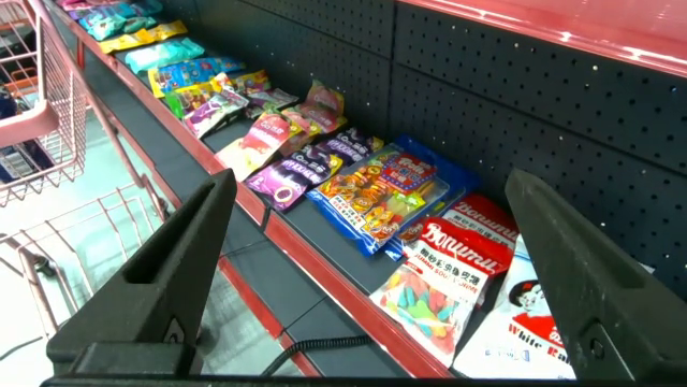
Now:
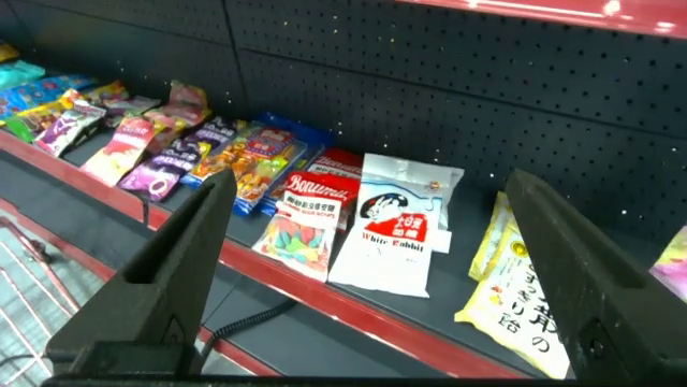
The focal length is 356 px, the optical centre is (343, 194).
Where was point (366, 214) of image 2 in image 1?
[518, 300]
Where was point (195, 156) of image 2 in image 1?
[324, 169]
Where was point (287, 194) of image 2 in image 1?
[421, 244]
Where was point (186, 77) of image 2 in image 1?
[330, 80]
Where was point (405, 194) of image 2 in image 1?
hidden
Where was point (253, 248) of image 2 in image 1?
[371, 297]
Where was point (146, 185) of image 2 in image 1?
[272, 190]
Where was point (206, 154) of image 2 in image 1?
[336, 170]
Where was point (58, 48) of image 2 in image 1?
[219, 31]
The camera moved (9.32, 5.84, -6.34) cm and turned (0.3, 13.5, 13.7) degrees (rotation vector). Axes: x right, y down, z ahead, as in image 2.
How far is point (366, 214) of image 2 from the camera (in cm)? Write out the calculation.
In image 1: (518, 300)
Lens distortion: small
With the camera's turn undone = (518, 300) rotated by (-0.3, -13.5, -13.7) degrees = (442, 262)
Parallax in x = 442 - 366 = 76 px
Pixels from centre = 442 - 343 = 99 px
Depth = (focal length × move right - pixels from centre × move ahead) / parallax = (356 × 9.32 - 99 × (-6.34)) / 76 = (3317.92 - (-627.66)) / 76 = 3945.58 / 76 = 51.9 cm
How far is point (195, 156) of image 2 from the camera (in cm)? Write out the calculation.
In image 1: (324, 169)
Lens distortion: small
With the camera's turn undone = (324, 169) rotated by (-0.3, -13.5, -13.7) degrees = (233, 186)
Parallax in x = 233 - 195 = 38 px
Pixels from centre = 233 - 343 = -110 px
Depth = (focal length × move right - pixels from centre × move ahead) / parallax = (356 × 9.32 - (-110) × (-6.34)) / 38 = (3317.92 - 697.4) / 38 = 2620.52 / 38 = 69.0 cm
